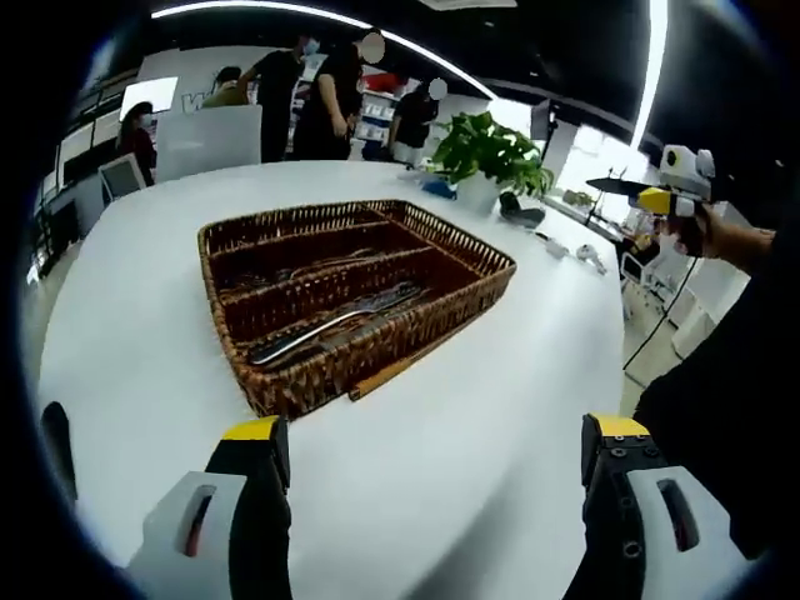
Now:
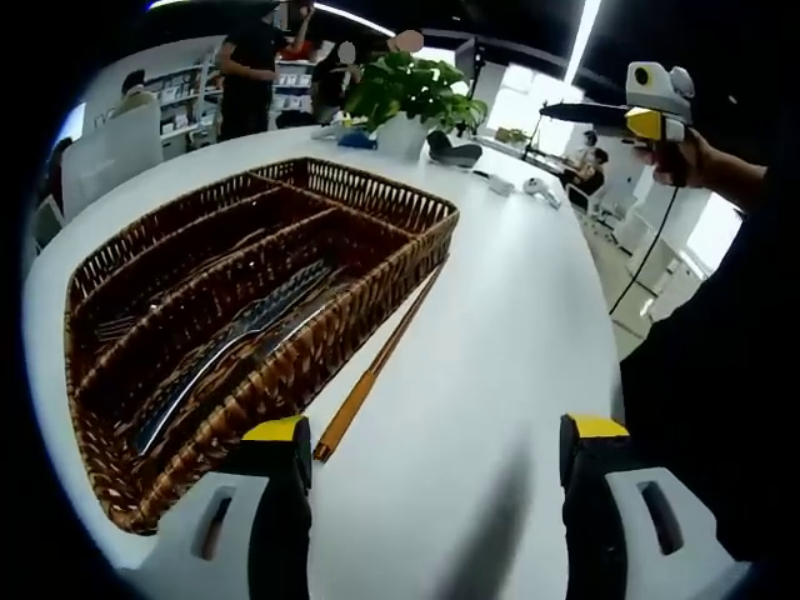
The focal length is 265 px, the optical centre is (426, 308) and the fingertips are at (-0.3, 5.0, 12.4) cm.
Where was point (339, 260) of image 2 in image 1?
[428, 283]
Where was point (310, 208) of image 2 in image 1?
[411, 242]
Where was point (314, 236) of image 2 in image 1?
[413, 263]
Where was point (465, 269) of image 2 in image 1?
[515, 309]
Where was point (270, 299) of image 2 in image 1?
[380, 295]
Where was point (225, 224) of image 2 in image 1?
[343, 238]
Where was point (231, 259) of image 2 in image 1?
[354, 263]
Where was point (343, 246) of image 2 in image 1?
[433, 275]
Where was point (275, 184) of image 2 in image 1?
[385, 218]
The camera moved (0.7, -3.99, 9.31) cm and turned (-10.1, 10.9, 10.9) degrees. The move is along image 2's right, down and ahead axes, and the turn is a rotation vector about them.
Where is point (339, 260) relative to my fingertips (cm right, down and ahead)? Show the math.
Same point in image 1: (428, 283)
Lens distortion: too large to triangulate
Depth by eye ≈ 22.3 cm
Right of the camera ≈ -7.7 cm
Down from the camera ≈ -4.2 cm
Offset = (right, down, depth) - fingertips = (-7.7, -4.2, 22.3) - (-0.3, 5.0, 12.4) = (-7.4, -9.2, 9.9) cm
Would the fingertips close on that exact spot? no
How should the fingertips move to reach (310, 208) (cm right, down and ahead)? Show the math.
Same point in image 1: (411, 242)
Lens distortion: too large to triangulate
Depth by eye ≈ 22.0 cm
Right of the camera ≈ -10.9 cm
Down from the camera ≈ -9.4 cm
Offset = (right, down, depth) - fingertips = (-10.9, -9.4, 22.0) - (-0.3, 5.0, 12.4) = (-10.6, -14.4, 9.6) cm
Would the fingertips close on that exact spot? no
